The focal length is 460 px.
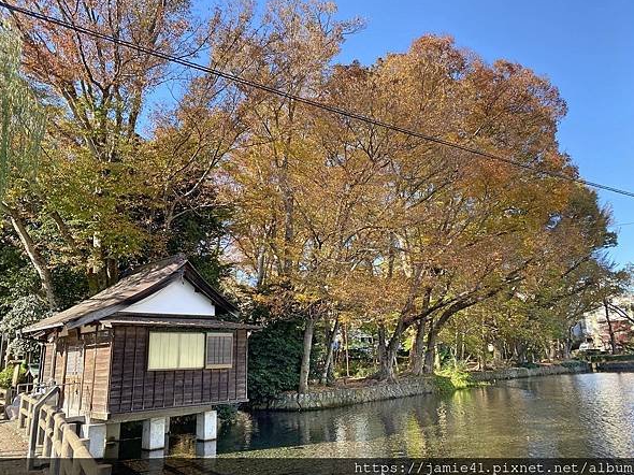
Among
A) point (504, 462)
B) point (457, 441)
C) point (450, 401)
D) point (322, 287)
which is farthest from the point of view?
point (450, 401)

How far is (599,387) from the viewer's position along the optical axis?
74.5 feet

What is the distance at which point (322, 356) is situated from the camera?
22.0 meters

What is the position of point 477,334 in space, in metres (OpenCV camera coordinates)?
(10.11, 6.11, 29.17)

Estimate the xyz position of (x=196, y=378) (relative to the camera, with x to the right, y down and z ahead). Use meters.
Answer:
(-2.83, 3.31, 10.88)

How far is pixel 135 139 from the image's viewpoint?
46.8 feet

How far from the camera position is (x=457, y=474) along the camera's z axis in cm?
838

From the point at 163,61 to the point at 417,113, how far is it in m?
8.00

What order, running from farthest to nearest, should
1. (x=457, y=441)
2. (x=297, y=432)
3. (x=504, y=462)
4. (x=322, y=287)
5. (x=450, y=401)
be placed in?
(x=450, y=401) > (x=322, y=287) > (x=297, y=432) > (x=457, y=441) > (x=504, y=462)

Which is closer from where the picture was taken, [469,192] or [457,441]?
[457,441]

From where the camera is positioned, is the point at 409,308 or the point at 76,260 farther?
the point at 409,308

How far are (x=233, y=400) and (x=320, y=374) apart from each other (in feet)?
29.7

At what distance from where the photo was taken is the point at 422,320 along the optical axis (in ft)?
75.1

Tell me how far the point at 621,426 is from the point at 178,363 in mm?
11592

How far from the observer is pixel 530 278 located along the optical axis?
848 inches

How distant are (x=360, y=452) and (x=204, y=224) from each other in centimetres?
1001

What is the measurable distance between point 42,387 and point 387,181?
11.9 meters

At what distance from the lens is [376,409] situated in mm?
17031

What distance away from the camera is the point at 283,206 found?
60.5 ft

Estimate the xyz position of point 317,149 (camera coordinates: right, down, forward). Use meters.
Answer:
(0.02, -3.12, 16.49)

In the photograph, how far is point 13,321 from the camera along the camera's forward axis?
567 inches

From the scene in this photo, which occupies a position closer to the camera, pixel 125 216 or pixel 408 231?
pixel 125 216

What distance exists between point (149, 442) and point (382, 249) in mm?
10439
